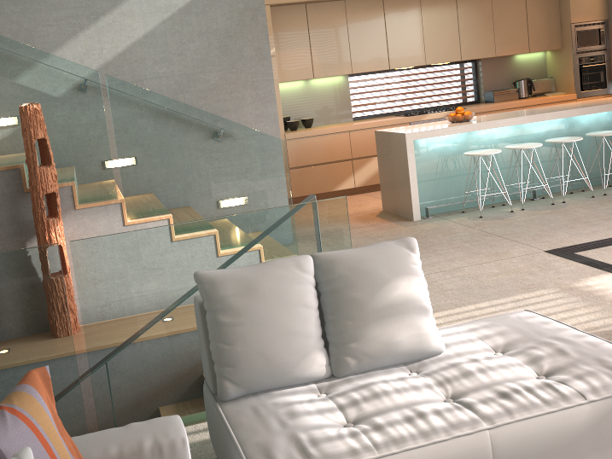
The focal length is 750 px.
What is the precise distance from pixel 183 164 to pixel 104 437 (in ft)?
11.3

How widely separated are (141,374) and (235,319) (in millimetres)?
889

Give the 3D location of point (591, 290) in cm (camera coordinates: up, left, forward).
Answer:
(-39, -185, 498)

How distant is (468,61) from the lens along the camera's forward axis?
10.6 metres

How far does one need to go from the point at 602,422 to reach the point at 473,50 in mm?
8131

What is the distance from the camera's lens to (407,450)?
2457 mm

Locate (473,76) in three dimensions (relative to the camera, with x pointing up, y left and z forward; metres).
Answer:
(2.19, -2.40, 10.73)

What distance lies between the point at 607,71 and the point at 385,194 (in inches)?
173

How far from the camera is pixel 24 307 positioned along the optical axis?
336 centimetres

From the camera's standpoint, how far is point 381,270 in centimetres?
310

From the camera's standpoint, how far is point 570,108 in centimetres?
813

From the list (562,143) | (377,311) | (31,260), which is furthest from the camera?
(562,143)

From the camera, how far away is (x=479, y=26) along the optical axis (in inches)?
395

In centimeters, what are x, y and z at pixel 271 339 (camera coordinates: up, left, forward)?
(-42, 14, 294)

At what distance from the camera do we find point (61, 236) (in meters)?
5.15

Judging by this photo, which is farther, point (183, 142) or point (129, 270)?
point (183, 142)

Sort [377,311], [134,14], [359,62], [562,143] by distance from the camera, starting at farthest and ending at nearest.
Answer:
[359,62] → [562,143] → [134,14] → [377,311]

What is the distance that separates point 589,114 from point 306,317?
636 cm

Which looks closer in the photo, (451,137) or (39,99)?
(39,99)

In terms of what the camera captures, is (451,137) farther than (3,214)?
Yes

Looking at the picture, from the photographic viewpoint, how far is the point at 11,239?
523cm

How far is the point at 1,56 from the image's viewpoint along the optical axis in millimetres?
5087

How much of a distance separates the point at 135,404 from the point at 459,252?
3445 mm
